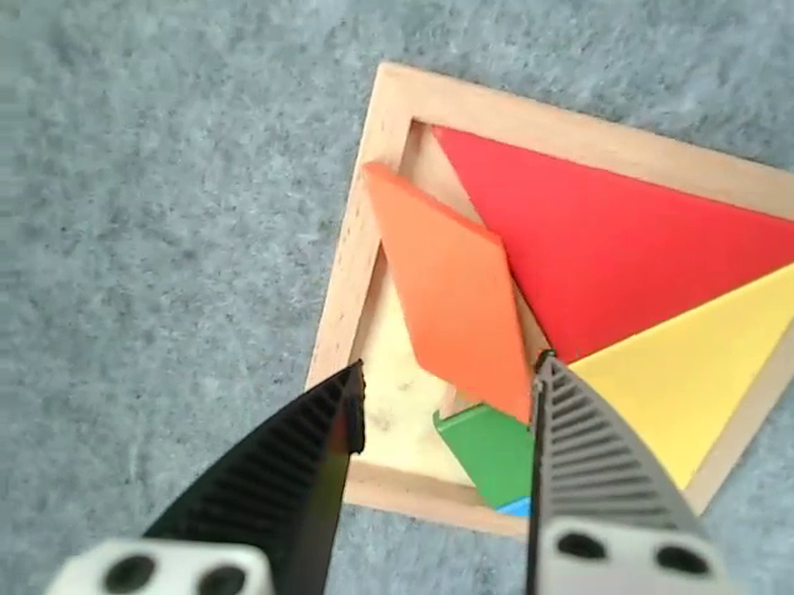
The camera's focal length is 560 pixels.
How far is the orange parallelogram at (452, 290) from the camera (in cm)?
12.9
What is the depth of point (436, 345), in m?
0.132
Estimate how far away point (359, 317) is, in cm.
13.9
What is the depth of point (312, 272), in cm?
14.4
